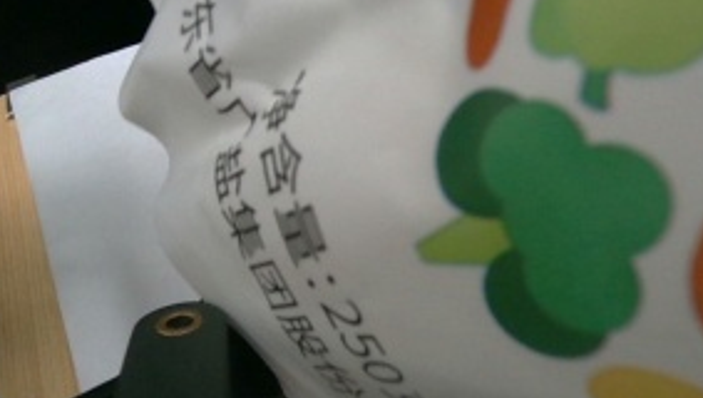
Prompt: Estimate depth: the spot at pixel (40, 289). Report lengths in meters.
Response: That's 0.236 m.

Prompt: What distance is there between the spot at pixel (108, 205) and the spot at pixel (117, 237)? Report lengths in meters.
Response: Estimated: 0.025 m.

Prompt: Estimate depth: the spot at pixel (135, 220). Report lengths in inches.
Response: It's about 9.3 in away.

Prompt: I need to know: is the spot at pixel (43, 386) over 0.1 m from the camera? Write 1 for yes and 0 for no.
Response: 1

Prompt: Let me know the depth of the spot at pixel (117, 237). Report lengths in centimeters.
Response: Approximately 23.2 cm.

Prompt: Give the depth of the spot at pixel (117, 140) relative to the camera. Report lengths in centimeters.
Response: About 28.5 cm.

